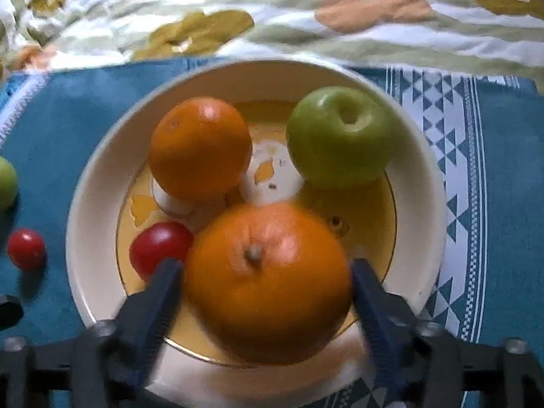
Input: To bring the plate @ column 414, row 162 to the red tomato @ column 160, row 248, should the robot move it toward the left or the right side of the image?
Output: Left
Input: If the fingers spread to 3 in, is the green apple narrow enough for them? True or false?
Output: True
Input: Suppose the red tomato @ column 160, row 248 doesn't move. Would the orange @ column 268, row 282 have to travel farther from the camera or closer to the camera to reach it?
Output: Farther
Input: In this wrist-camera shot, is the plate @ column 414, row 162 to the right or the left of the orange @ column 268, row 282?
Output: Right
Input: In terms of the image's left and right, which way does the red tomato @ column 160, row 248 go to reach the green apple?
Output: Right
